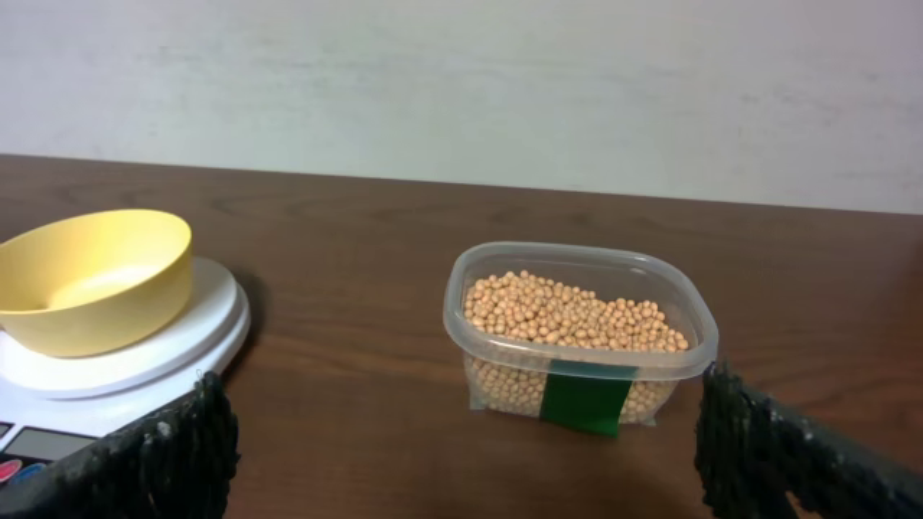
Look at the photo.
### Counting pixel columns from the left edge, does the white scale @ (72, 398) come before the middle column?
Yes

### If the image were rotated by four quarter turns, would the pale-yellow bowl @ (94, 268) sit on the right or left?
Left

